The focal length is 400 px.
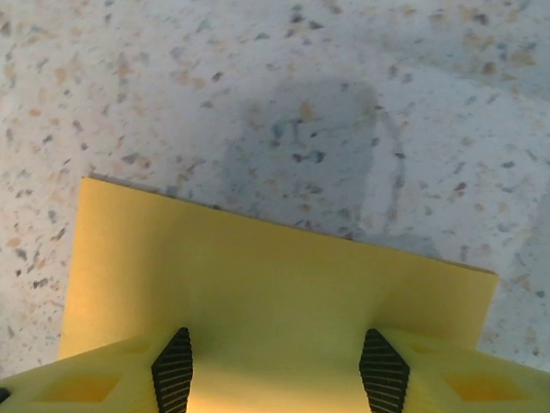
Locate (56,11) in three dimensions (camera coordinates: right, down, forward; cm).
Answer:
(-4.7, -4.2, 8.4)

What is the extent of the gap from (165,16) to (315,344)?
80 millimetres

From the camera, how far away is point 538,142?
0.271 feet

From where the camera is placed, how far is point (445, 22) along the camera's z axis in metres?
0.079

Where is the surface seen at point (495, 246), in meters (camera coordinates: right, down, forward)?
(0.048, 0.009, 0.087)

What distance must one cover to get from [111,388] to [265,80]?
0.214 feet

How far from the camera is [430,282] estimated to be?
8.9 centimetres

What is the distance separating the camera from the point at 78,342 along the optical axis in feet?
0.322

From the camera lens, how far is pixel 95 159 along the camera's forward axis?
0.089 m

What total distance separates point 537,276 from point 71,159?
10.7 centimetres

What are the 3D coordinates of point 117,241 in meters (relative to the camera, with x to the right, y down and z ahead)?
(-0.036, 0.008, 0.092)

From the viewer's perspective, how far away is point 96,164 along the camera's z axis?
0.294 ft

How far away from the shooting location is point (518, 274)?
0.088m

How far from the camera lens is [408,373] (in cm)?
6.9

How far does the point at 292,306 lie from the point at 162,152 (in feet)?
0.149

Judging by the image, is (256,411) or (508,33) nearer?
(508,33)

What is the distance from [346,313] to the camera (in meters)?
0.092

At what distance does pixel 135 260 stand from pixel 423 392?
6.5cm

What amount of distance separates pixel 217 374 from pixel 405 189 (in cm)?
6.3
